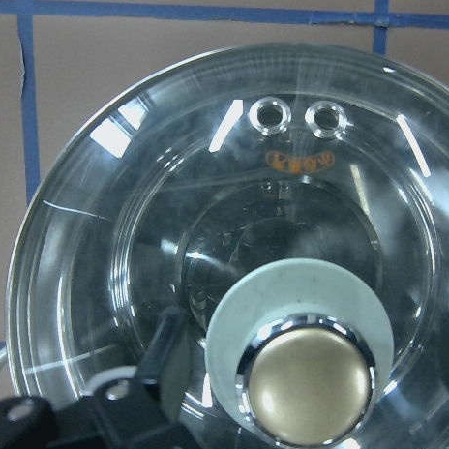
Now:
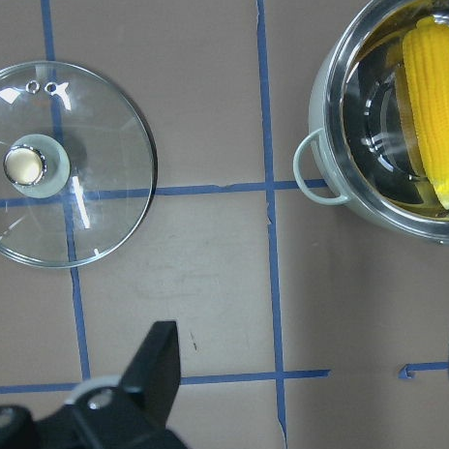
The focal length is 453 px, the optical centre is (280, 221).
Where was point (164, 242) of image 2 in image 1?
out of view
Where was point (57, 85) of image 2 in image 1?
out of view
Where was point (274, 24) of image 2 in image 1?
[51, 95]
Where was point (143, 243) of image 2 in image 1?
out of view
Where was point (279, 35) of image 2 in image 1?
[59, 112]
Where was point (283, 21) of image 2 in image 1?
[66, 91]
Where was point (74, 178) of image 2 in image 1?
out of view
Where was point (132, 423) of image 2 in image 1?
on the gripper
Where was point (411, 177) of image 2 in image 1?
hidden
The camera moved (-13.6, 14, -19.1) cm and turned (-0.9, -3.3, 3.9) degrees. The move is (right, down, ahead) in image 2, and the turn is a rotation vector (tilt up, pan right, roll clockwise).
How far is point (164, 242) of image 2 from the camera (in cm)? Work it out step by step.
Same point in image 1: out of view, so can't triangulate
Estimated depth ≈ 53.6 cm
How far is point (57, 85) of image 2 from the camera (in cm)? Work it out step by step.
Same point in image 1: out of view, so can't triangulate
Estimated depth ≈ 51.1 cm
